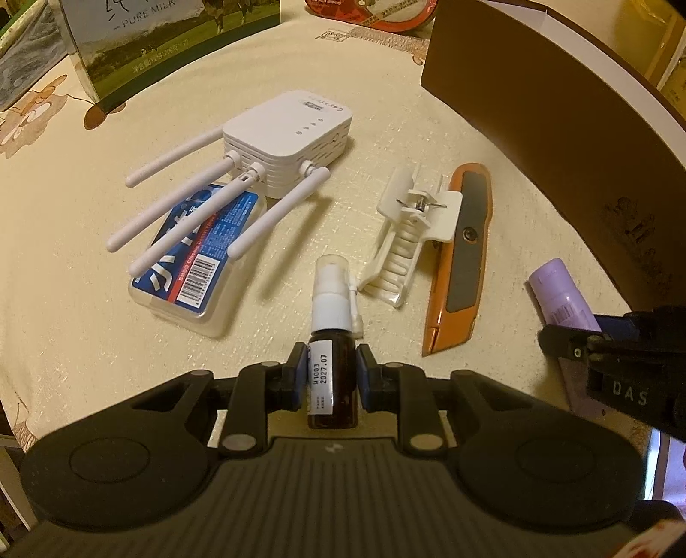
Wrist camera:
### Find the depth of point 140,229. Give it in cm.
approximately 14.4 cm

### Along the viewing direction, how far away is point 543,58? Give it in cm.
approximately 15.8 cm

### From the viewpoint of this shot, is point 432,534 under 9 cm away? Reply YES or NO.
YES

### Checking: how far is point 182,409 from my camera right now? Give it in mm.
approximately 70 mm

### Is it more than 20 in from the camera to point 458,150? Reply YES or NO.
NO

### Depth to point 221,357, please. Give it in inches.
approximately 6.5 in

